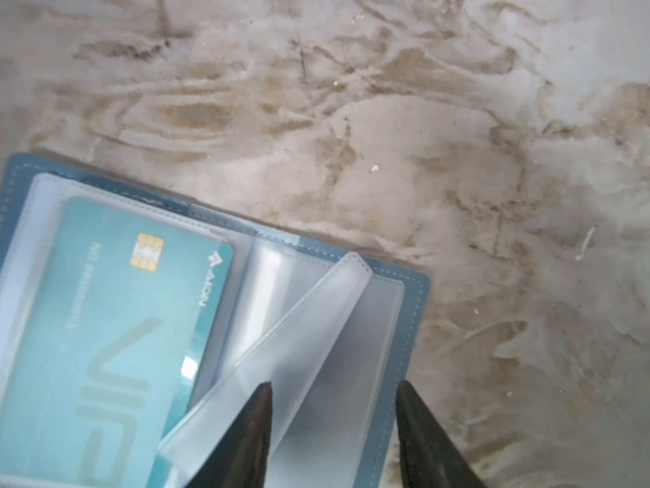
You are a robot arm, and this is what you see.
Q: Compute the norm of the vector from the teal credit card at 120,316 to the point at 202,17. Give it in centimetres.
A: 11 centimetres
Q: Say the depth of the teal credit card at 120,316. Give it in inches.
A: 4 inches
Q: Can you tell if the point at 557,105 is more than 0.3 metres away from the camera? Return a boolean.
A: false
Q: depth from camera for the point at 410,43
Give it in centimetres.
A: 12 centimetres
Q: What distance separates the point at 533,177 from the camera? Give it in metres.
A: 0.12 metres
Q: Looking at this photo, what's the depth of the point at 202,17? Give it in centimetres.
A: 11 centimetres
